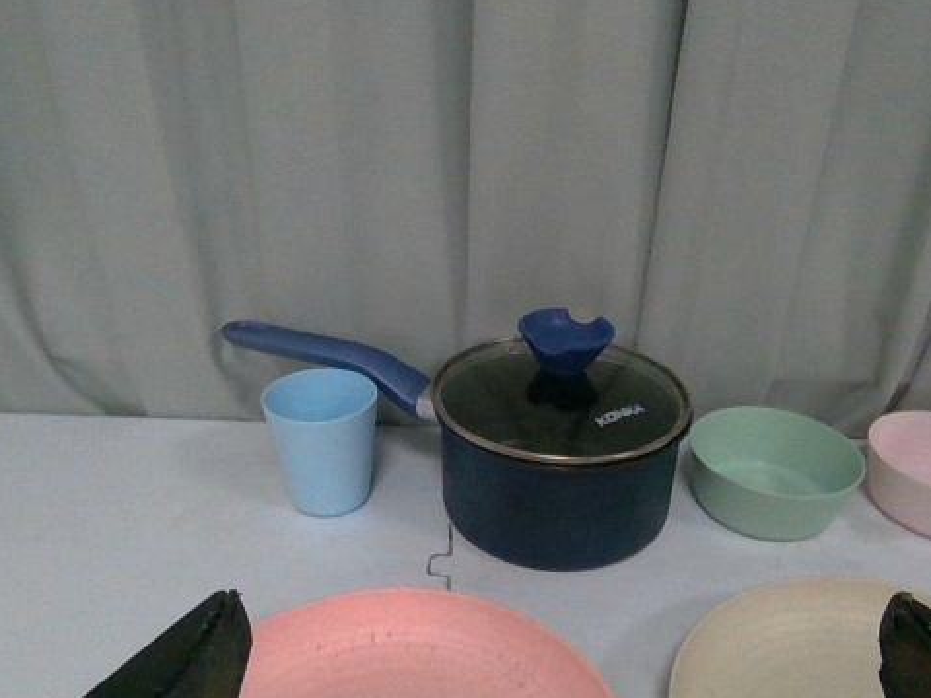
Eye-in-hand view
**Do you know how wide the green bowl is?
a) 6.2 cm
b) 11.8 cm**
b) 11.8 cm

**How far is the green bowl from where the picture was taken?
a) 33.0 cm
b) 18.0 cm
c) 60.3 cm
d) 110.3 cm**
c) 60.3 cm

